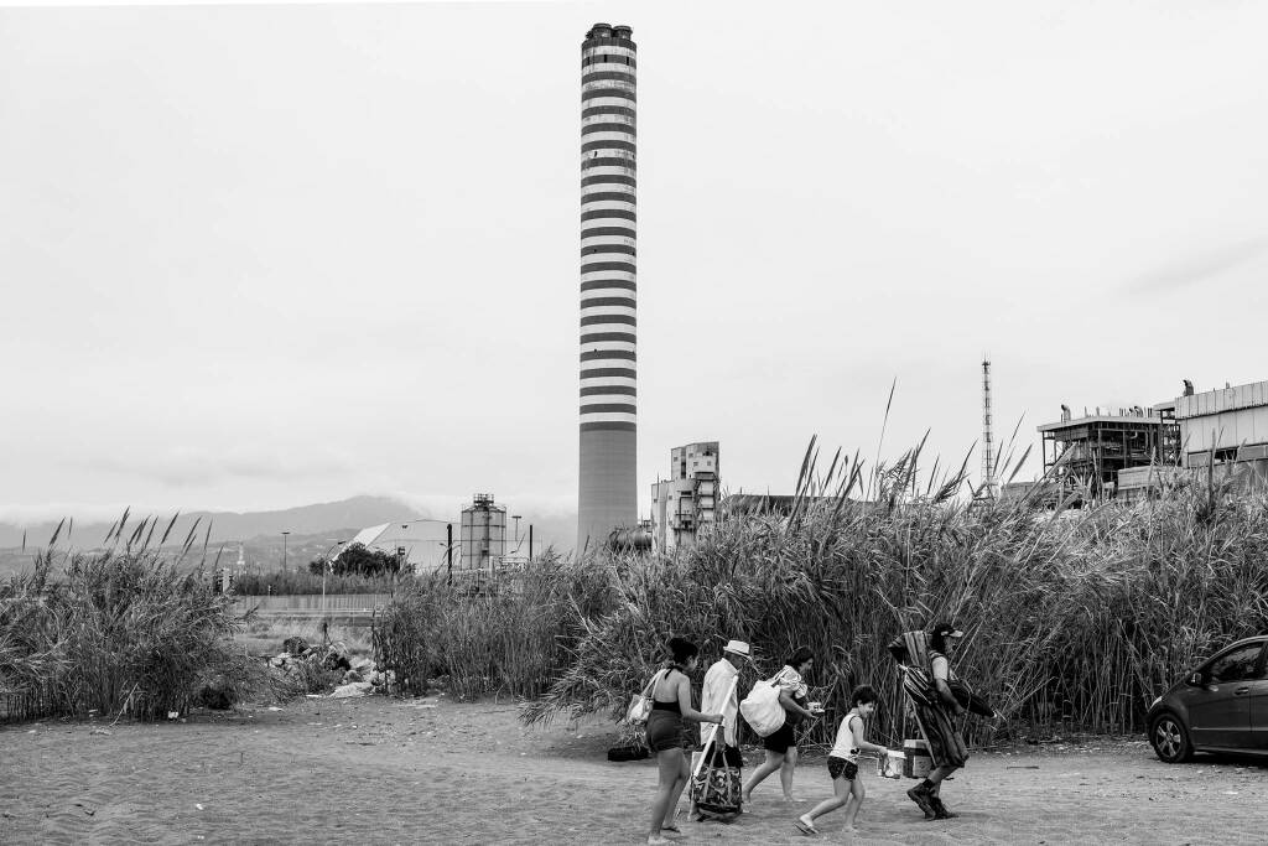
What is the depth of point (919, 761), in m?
9.79
